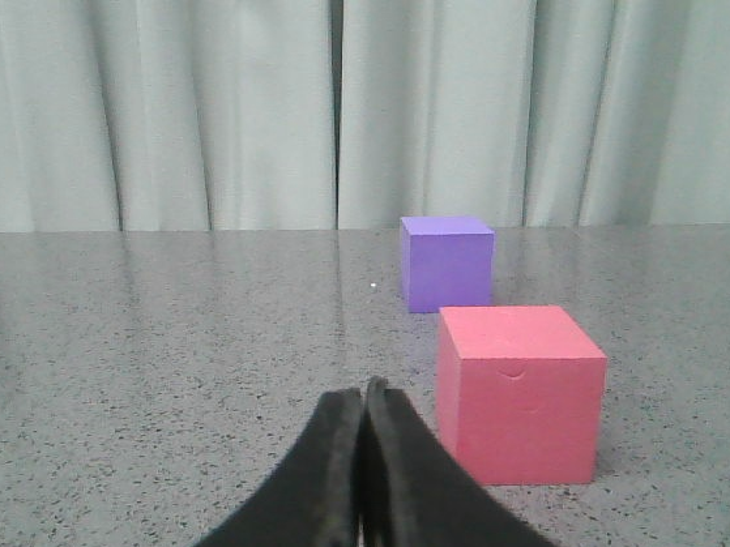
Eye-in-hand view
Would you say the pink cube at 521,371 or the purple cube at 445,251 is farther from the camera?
the purple cube

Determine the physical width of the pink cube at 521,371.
~8 cm

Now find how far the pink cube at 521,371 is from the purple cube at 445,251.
~21 cm

